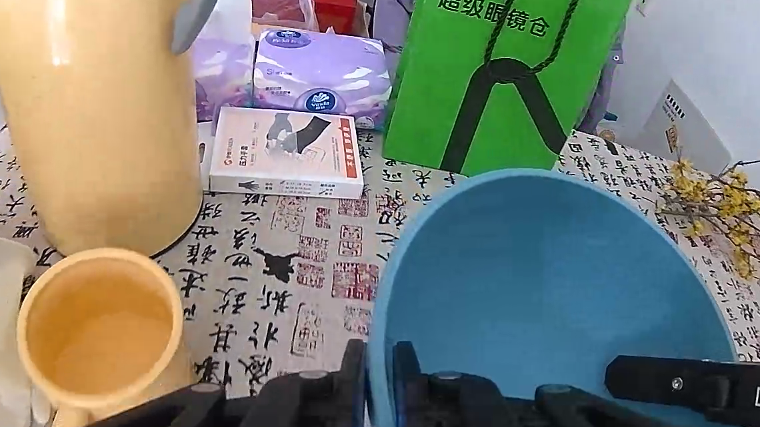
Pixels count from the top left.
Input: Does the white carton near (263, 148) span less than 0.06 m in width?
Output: no
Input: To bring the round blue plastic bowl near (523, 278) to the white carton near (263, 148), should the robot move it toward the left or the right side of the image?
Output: left
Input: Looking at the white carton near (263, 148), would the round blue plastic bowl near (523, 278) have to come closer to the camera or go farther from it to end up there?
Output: farther
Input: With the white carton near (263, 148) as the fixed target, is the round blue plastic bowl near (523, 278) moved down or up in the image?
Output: up
